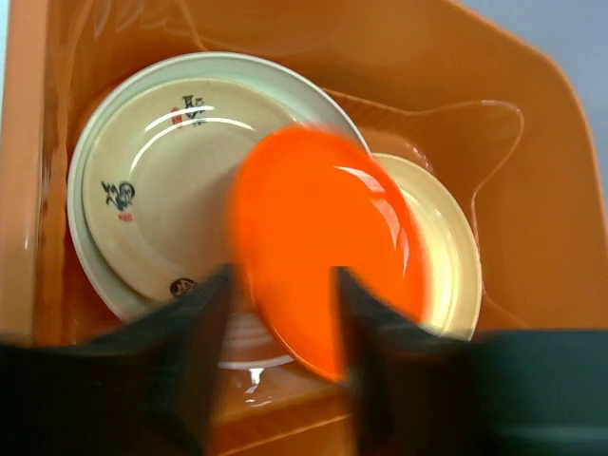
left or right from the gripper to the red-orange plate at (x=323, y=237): Right.
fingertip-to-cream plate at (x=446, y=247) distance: 23.7 centimeters.
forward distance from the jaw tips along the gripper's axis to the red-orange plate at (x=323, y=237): 5.1 centimeters.
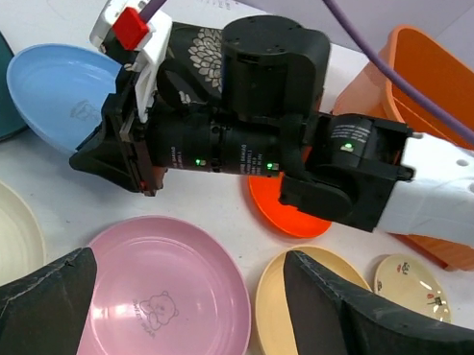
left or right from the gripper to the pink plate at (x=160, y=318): Left.
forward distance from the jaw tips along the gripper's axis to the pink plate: 8.9 centimeters.
